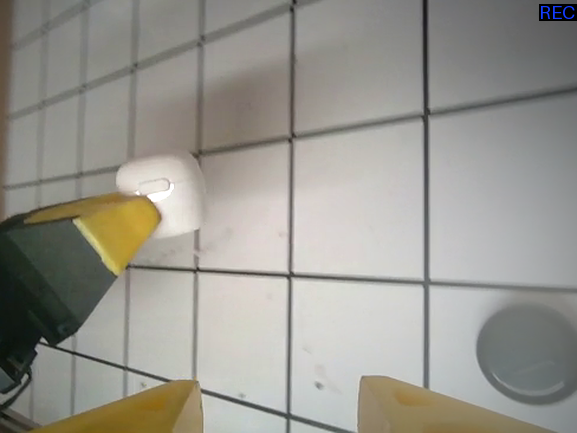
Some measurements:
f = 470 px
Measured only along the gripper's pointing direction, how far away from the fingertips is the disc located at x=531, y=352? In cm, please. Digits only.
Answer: 10.6
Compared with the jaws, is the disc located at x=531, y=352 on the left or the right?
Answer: right
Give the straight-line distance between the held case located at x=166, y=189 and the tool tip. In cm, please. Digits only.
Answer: 16.0
